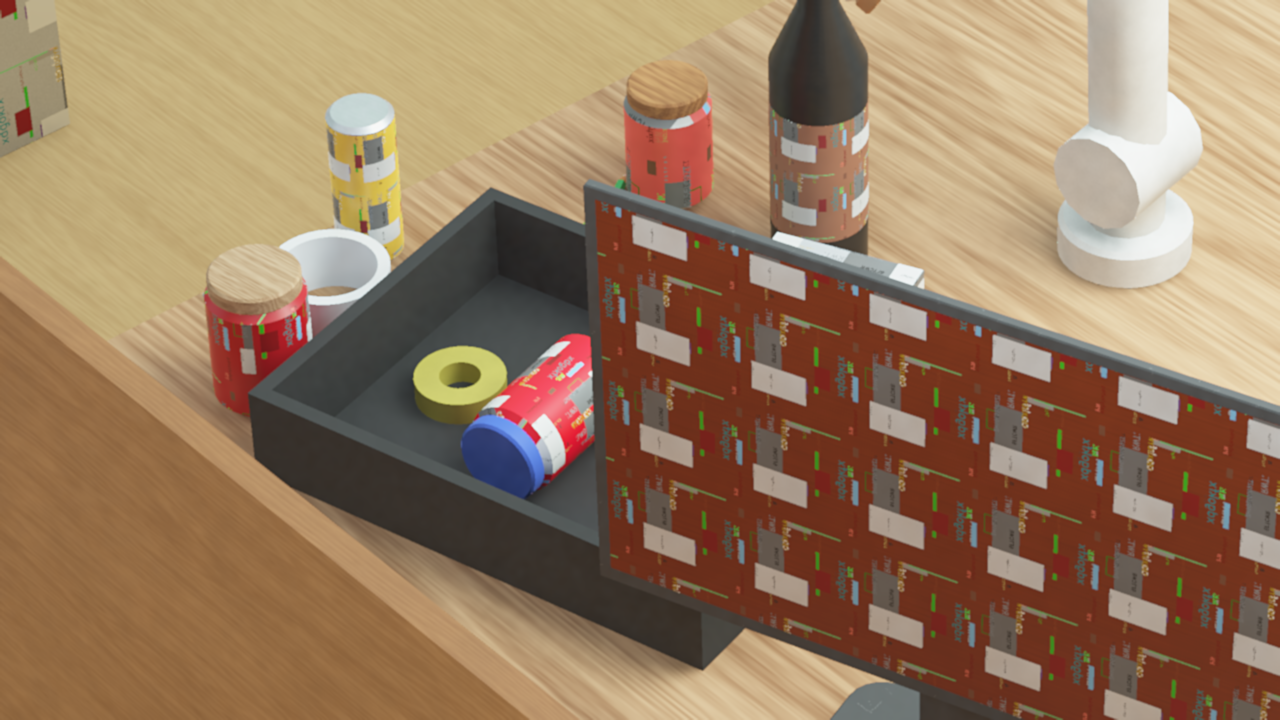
[request] Not the pixel distance, the real one: how far is the can @ 365,169 from point 1089,709? Answer in metres. Format: JSON
[reply] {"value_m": 0.84}
[request] What's the distance from my viewpoint to the jar @ 535,422? Answer in metres. Format: JSON
[reply] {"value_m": 3.41}
[request] Which sits closer to the camera, point 1110,384 or point 1256,46, in this frame? Format: JSON
[reply] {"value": "point 1110,384"}
